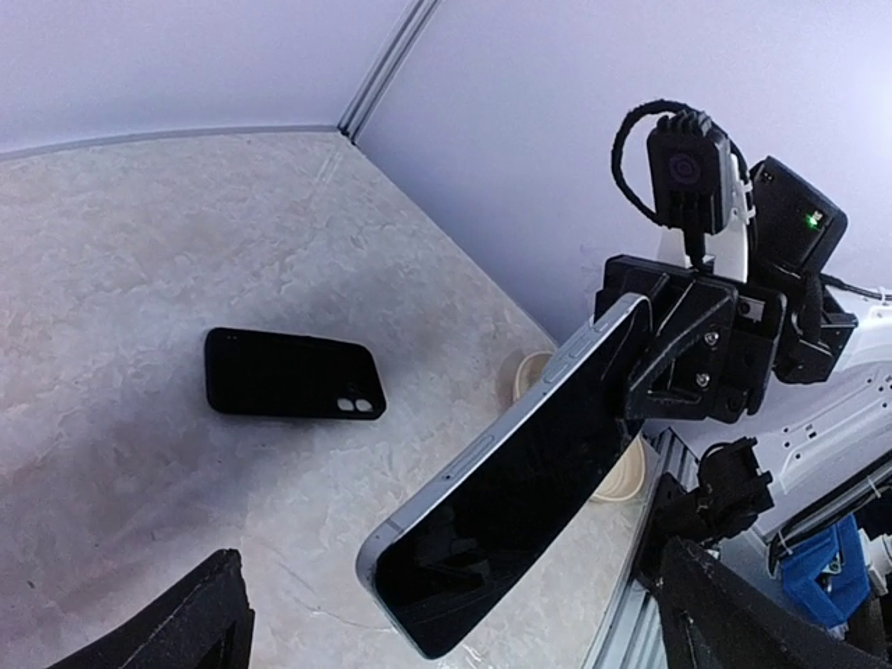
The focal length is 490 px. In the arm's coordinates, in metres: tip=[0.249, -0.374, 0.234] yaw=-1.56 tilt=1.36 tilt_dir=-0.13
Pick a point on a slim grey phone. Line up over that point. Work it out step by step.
Slim grey phone: at (456, 547)
Going straight down, the gripper lands at: (383, 616)
Offset right in the image ≈ 0.017 m
Offset up in the image ≈ 0.022 m
Image right, in the arm's axes = (cos(yaw), sin(yaw)) = (cos(-1.56), sin(-1.56)) = (0.011, -1.000)
Image up, in the arm's axes = (-sin(yaw), cos(yaw)) = (1.000, 0.011)
Move = offset right × image right + offset up × image up = 0.017 × (0.011, -1.000) + 0.022 × (1.000, 0.011) = (0.022, -0.017) m
Target = tip + move = (0.249, -0.374) + (0.022, -0.017) = (0.271, -0.391) m
Length of the move = √(0.022² + (-0.017)²) = 0.028 m
Lined up before moving (within 0.02 m)? 0.028 ≥ 0.02, so no
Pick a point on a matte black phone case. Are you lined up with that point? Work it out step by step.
Matte black phone case: at (271, 375)
Going straight down, the gripper lands at: (383, 616)
Offset right in the image ≈ -0.031 m
Offset up in the image ≈ 0.225 m
Image right, in the arm's axes = (cos(yaw), sin(yaw)) = (cos(-1.56), sin(-1.56)) = (0.011, -1.000)
Image up, in the arm's axes = (-sin(yaw), cos(yaw)) = (1.000, 0.011)
Move = offset right × image right + offset up × image up = -0.031 × (0.011, -1.000) + 0.225 × (1.000, 0.011) = (0.225, 0.033) m
Target = tip + move = (0.249, -0.374) + (0.225, 0.033) = (0.474, -0.341) m
Length of the move = √(0.225² + 0.033²) = 0.227 m
Lined up (within 0.02 m)? 0.227 ≥ 0.02, so no
